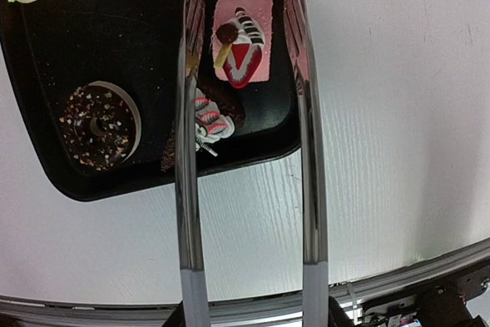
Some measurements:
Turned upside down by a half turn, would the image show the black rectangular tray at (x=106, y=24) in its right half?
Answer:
yes
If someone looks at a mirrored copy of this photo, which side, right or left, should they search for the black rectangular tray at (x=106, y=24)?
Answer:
right
